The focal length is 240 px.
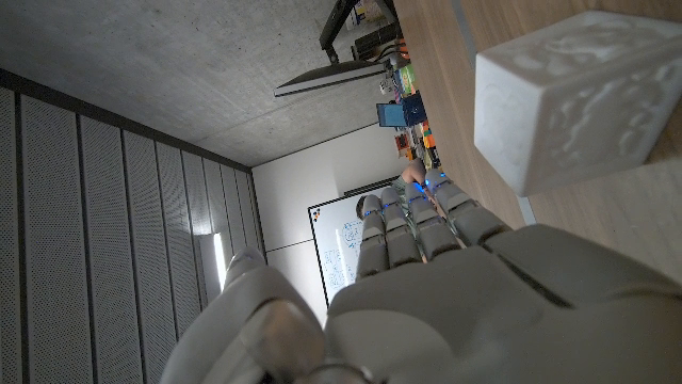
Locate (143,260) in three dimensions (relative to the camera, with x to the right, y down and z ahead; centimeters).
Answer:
(-113.1, 29.7, 134.3)

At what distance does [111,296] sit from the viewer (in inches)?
45.79

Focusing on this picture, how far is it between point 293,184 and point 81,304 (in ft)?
5.618

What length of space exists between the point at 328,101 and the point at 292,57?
1.753 feet

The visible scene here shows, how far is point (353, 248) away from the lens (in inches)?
71.38

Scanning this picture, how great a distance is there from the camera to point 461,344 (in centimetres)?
5.0

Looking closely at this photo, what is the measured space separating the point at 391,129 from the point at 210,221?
182.0 cm

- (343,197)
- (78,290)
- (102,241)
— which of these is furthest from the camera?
(343,197)

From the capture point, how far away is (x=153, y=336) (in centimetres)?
128.6

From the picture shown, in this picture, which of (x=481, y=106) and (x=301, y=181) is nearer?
(x=481, y=106)

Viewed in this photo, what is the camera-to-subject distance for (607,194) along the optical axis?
131mm

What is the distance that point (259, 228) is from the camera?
2.482m

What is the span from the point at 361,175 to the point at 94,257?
6.341 ft

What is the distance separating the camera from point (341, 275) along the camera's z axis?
1818mm

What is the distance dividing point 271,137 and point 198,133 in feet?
1.840

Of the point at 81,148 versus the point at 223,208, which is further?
the point at 223,208

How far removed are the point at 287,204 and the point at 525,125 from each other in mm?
2490

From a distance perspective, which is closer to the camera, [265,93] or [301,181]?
[265,93]

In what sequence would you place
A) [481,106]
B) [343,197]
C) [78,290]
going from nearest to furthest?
1. [481,106]
2. [78,290]
3. [343,197]

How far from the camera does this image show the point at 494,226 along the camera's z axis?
8.2 cm

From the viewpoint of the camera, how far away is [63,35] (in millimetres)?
965

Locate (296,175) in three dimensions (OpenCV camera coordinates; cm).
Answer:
(-48.5, -27.9, 252.5)

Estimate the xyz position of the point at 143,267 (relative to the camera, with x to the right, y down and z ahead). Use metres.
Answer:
(-1.125, 0.329, 1.336)
